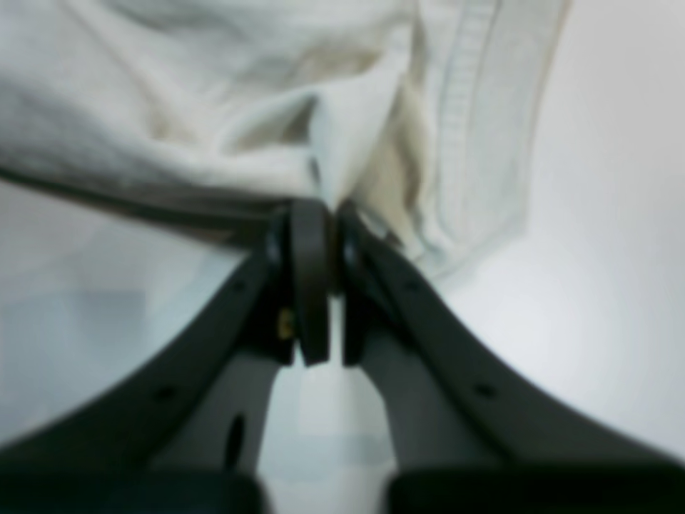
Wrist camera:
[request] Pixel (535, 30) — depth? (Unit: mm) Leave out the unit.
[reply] 119
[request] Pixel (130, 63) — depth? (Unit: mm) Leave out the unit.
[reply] 102
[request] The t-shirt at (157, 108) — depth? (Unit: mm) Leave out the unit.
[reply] 105
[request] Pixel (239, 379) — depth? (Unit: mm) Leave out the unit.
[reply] 71
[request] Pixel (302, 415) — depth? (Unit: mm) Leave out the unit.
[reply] 150
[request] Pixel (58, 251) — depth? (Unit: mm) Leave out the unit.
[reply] 130
